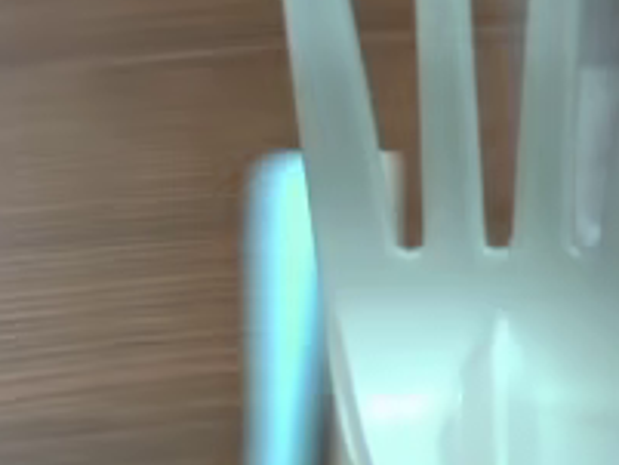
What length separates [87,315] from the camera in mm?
310

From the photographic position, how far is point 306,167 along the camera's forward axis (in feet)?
1.012

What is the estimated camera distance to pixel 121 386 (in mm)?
311

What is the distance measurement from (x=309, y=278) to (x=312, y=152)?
38mm

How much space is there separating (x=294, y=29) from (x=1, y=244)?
105 millimetres

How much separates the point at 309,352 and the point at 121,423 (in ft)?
0.194

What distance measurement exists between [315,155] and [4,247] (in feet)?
0.304

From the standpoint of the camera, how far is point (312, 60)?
0.307 m

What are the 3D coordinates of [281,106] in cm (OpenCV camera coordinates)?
(-0.7, -3.7, 30.8)

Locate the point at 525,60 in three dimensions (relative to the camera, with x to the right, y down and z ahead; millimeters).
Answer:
(67, -54, 308)

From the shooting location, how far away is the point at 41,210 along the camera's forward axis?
1.013 ft

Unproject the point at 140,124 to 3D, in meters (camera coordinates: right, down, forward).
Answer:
(-0.047, -0.031, 0.308)

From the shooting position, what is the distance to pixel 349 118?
0.308 meters

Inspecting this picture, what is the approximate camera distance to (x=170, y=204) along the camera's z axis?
309mm

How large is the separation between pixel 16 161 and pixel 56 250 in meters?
0.027

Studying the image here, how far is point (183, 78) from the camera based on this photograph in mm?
308

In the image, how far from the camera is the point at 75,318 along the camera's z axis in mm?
310
